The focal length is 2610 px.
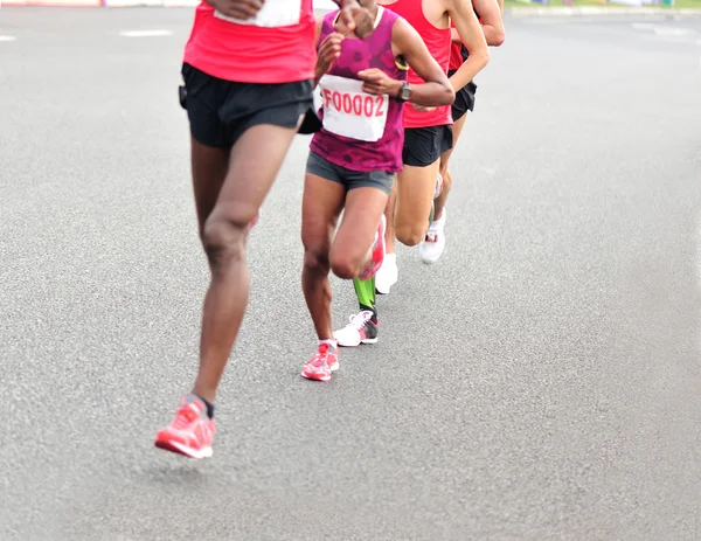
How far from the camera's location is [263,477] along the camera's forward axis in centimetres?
858

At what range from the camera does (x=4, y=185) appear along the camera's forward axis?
57.3 ft

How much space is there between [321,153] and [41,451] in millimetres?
2721

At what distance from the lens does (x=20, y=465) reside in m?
8.48

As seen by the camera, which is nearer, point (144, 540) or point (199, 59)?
point (144, 540)

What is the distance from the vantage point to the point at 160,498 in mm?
8055

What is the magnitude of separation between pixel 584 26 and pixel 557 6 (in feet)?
27.1

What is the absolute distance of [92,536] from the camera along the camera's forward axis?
7.48 metres

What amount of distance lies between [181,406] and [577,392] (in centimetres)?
238

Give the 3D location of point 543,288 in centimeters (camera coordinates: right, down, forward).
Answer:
(108, 10, 1460)

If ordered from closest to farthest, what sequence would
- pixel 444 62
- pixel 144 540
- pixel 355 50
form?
pixel 144 540
pixel 355 50
pixel 444 62

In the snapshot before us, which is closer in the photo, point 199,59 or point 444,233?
point 199,59

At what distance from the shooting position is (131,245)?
49.2 feet

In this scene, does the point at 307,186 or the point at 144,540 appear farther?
the point at 307,186

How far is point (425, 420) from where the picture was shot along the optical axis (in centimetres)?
1011

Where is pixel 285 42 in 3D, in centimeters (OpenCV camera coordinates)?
(-22, -76, 877)

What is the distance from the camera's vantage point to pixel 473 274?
49.4ft

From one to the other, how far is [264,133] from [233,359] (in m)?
2.66

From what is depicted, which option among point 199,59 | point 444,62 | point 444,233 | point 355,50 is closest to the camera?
point 199,59

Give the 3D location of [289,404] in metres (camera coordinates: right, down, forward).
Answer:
(-0.24, 0.52, 10.18)

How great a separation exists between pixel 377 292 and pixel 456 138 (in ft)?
6.53

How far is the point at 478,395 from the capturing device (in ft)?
35.5

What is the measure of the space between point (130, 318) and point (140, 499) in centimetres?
419
